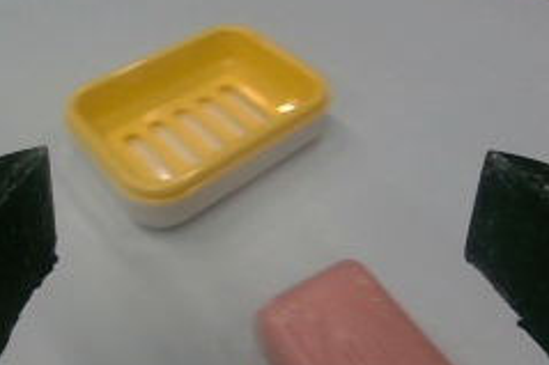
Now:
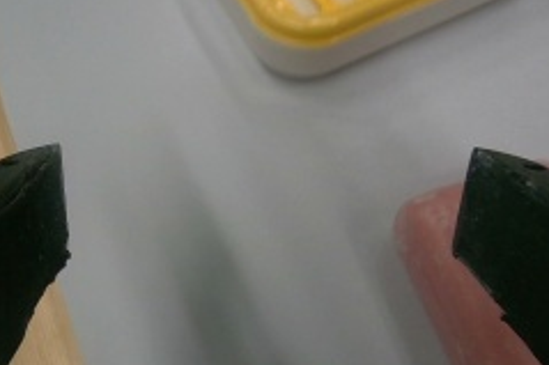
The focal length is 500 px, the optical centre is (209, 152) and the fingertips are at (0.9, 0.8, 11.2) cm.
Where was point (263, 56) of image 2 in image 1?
[134, 216]
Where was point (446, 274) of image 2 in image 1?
[293, 361]
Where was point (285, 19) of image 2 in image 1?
[147, 183]
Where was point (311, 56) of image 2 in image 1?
[171, 209]
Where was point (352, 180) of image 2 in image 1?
[217, 303]
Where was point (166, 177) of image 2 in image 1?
[65, 326]
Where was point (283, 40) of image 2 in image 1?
[147, 200]
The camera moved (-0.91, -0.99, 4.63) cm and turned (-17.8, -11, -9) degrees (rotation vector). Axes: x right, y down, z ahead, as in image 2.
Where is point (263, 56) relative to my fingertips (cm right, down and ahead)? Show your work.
In image 1: (134, 216)
Lens distortion: small
With the camera's turn undone = (134, 216) rotated by (17.8, 11, 9) degrees = (234, 55)
Shift in x = 234 - 263 = -29 px
Pixels from centre = 234 - 209 = 25 px
Depth = (focal length * move right - pixels from centre * move ahead) / shift = (500 * (-0.91) - 25 * 4.63) / (-29) = (-455 - 115.75) / (-29) = -570.75 / (-29) = 19.7 cm
Right of the camera = (x - centre x) * depth / focal length = (263 - 209) * 19.7 / 500 = 2.1 cm
Down from the camera = (y - centre y) * depth / focal length = (56 - 152) * 19.7 / 500 = -3.8 cm
Offset = (right, down, depth) - fingertips = (2.1, -3.8, 19.7) - (0.9, 0.8, 11.2) = (1.2, -4.6, 8.5) cm
If I closed now, would that point be between the fingertips? no
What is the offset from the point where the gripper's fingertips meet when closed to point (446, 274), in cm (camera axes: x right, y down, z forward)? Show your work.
In image 1: (293, 361)
Lens distortion: small
With the camera's turn undone = (293, 361) rotated by (17.8, 11, 9) degrees = (364, 217)
Shift in x = 364 - 446 = -82 px
Pixels from centre = 364 - 209 = 155 px
Depth = (focal length * move right - pixels from centre * move ahead) / shift = (500 * (-0.91) - 155 * 4.63) / (-82) = (-455 - 717.65) / (-82) = -1172.65 / (-82) = 14.3 cm
Right of the camera = (x - centre x) * depth / focal length = (446 - 209) * 14.3 / 500 = 6.8 cm
Down from the camera = (y - centre y) * depth / focal length = (274 - 152) * 14.3 / 500 = 3.5 cm
Offset = (right, down, depth) - fingertips = (6.8, 3.5, 14.3) - (0.9, 0.8, 11.2) = (5.9, 2.7, 3.1) cm
If I closed now, would that point be between the fingertips? no
